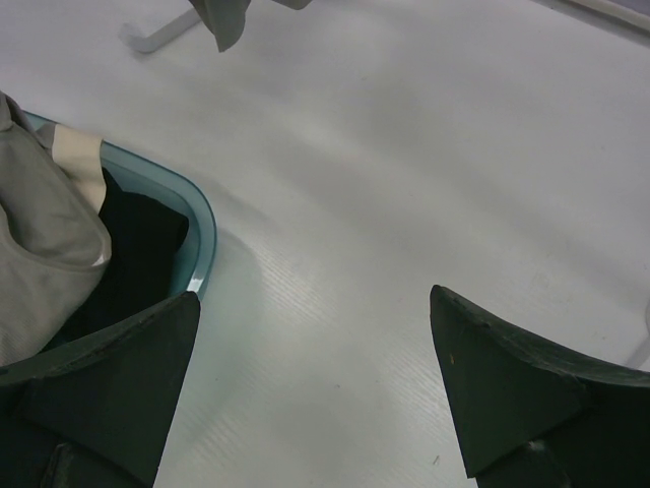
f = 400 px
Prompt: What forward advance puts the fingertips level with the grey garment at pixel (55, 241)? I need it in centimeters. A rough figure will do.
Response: 12

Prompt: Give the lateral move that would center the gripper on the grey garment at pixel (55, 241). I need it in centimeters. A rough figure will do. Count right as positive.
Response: -21

